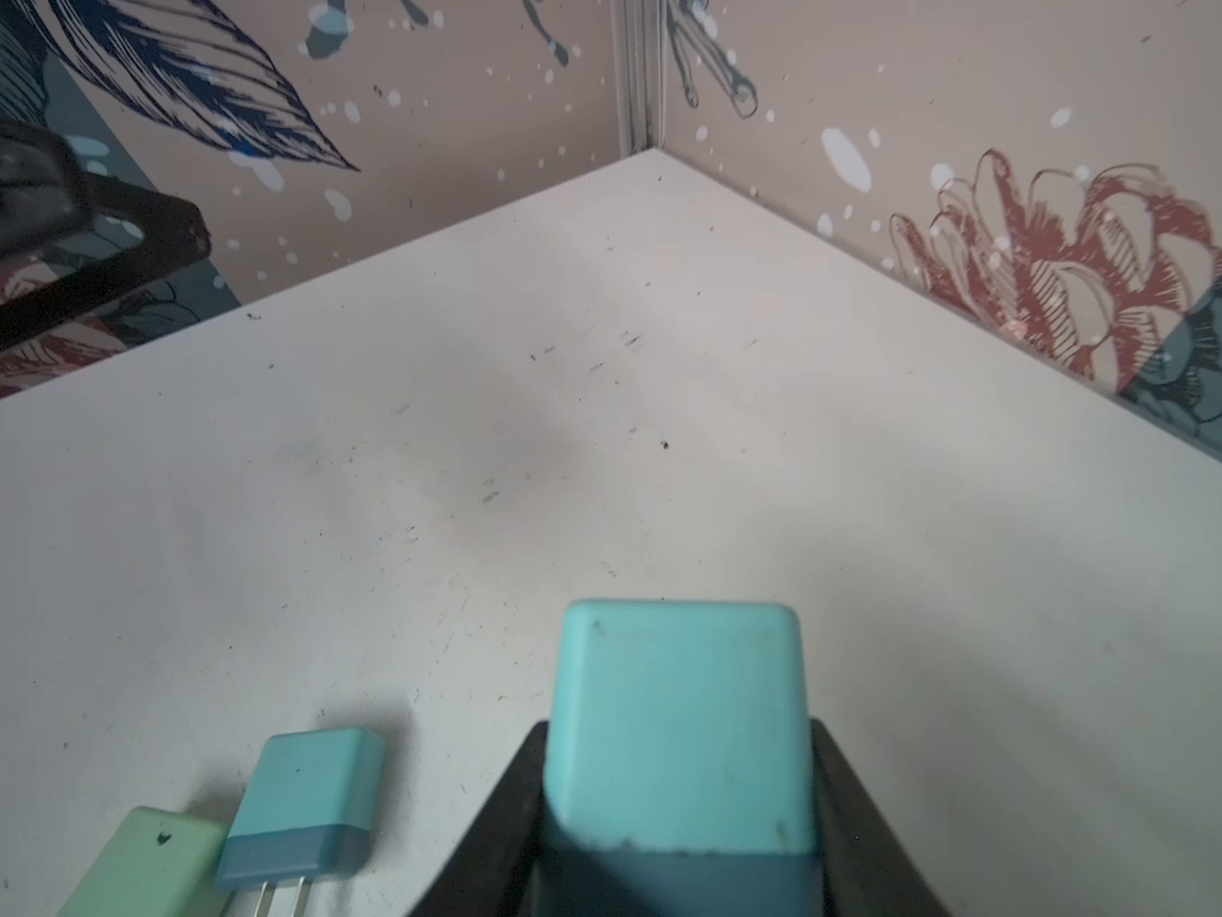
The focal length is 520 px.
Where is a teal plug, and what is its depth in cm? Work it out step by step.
Location: (306, 813)
Endpoints: (244, 795), (369, 846)
Apparent size = sqrt((369 - 244)^2 + (846 - 795)^2) = 135 px
Real size: about 4.9 cm
Depth = focal length * real size / apparent size = 520 * 4.9 / 135 = 18.9 cm
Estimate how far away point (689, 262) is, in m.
0.452
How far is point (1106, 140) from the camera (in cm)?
33.4
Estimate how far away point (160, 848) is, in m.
0.183
